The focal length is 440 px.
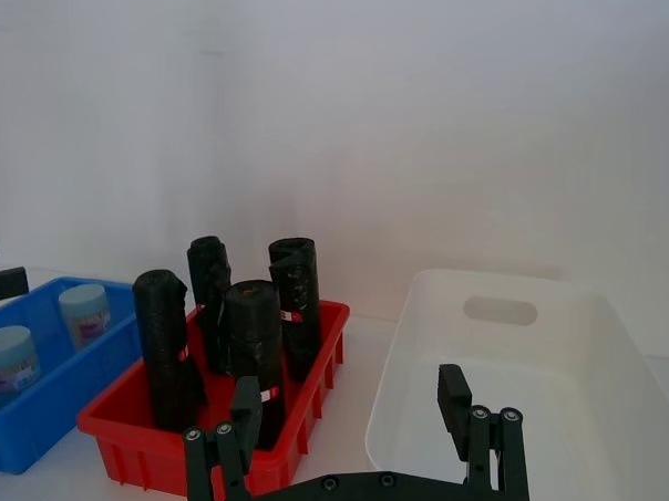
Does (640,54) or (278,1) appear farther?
(278,1)

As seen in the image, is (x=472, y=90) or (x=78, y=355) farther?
(x=472, y=90)

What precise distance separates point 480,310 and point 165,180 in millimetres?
467

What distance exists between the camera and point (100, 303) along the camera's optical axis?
20.35 inches

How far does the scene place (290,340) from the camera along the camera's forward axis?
46.1 cm

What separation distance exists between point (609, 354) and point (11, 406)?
1.724 feet

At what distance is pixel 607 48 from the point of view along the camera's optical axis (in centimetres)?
41.8

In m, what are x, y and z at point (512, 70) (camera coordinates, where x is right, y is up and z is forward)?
(0.186, 0.189, 0.450)

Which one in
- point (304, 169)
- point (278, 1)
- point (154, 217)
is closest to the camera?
point (278, 1)

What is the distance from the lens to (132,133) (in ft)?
2.030

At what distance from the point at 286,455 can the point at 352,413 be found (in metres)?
0.142

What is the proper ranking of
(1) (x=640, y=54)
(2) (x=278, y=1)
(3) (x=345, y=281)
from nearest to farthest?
(1) (x=640, y=54)
(2) (x=278, y=1)
(3) (x=345, y=281)

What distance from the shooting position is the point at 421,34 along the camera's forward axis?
46.3cm

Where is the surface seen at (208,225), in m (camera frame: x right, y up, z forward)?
(-0.185, 0.037, 0.644)

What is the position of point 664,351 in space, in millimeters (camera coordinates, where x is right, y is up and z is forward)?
(399, -122, 520)

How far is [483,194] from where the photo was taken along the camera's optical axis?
0.510m

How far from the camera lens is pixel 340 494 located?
4.29 inches

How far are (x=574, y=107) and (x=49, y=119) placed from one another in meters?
0.708

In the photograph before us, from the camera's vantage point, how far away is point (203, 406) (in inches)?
17.69

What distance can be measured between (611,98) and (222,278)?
43.8 cm

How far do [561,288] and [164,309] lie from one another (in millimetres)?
392

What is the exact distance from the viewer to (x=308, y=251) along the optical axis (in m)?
0.430
